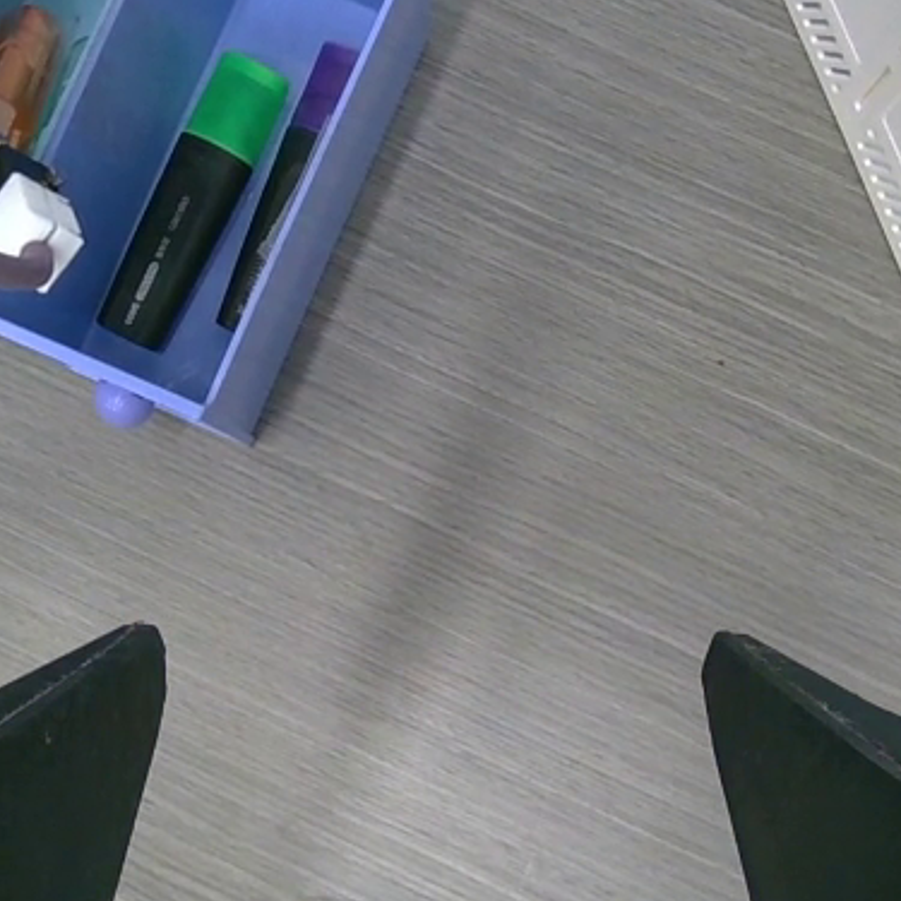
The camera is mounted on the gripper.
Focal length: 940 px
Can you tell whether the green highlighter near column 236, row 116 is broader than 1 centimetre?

Yes

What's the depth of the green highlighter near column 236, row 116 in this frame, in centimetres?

Approximately 32.1 centimetres

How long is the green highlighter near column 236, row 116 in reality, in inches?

Approximately 4.1 inches

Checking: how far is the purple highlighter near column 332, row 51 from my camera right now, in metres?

Approximately 0.323 metres

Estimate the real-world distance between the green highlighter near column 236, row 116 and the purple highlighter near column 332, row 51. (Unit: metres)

Approximately 0.040 metres

